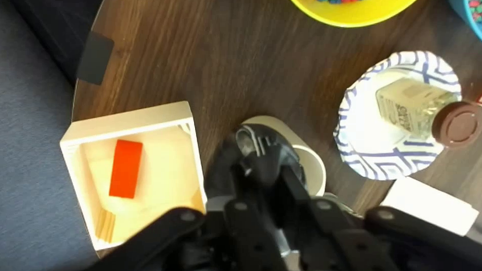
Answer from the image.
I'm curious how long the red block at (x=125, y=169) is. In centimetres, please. roughly 6.5 cm
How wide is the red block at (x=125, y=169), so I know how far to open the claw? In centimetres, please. roughly 3.0 cm
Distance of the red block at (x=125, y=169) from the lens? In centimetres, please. roughly 41.7 cm
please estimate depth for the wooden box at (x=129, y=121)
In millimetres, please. roughly 389 mm
